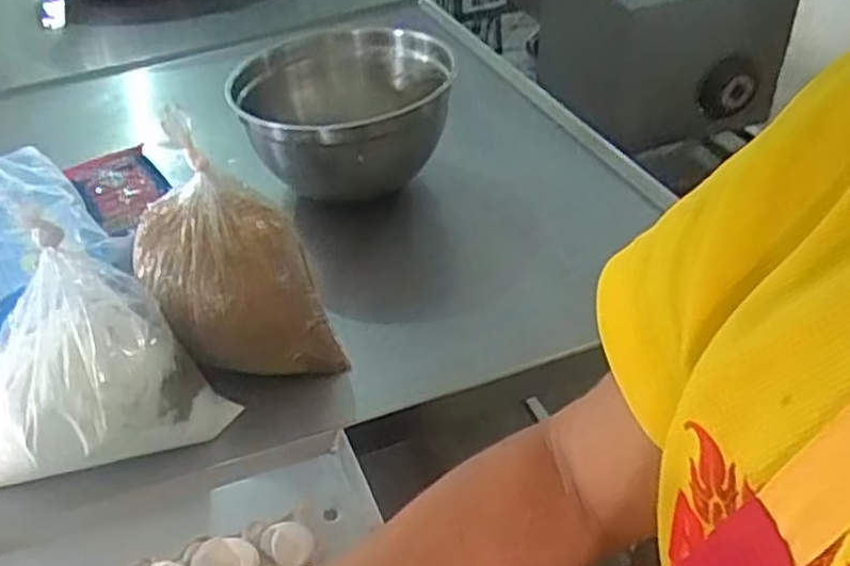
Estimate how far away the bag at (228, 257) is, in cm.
80.0
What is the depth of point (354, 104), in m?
1.053
